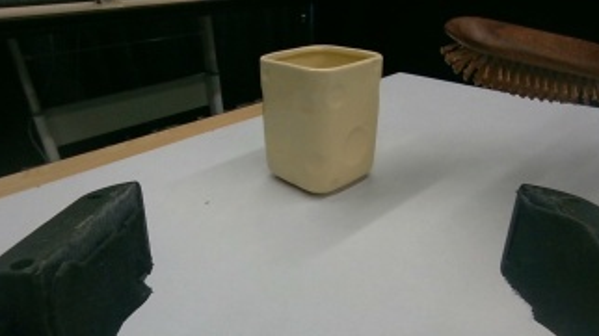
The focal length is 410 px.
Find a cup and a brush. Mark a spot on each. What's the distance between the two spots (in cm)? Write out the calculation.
Cup: pixel (322, 116), depth ≈ 31.2 cm
Brush: pixel (538, 58), depth ≈ 28.9 cm
Gap in the image plane ≈ 15.9 cm
Depth gap = 31.2 − 28.9 = 2.3 cm
Straight-line distance = √(gap in the image plane² + depth gap²) = √(15.9² + 2.3²) = 16.1 cm
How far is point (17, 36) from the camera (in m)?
0.928
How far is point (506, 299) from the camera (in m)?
0.249
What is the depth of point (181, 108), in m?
1.850
